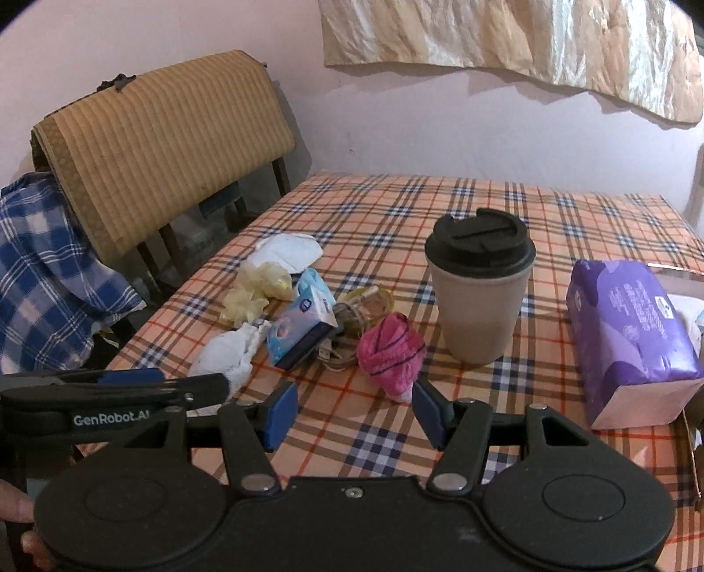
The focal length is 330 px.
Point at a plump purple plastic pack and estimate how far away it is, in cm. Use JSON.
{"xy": [632, 348], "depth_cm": 17.3}
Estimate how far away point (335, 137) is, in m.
1.108
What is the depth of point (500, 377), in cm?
26.7
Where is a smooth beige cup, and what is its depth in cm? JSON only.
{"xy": [482, 257], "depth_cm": 20.5}
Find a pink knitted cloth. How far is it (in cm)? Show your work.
Position in the image: (390, 352)
Edges: (370, 380), (423, 339)
Apparent size = sqrt((423 - 370)^2 + (380 - 339)^2) = 67 px
True size ≈ 5.0 cm
Depth = focal length * true size / apparent size = 330 * 5.0 / 67 = 24.6 cm
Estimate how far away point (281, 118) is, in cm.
95.1
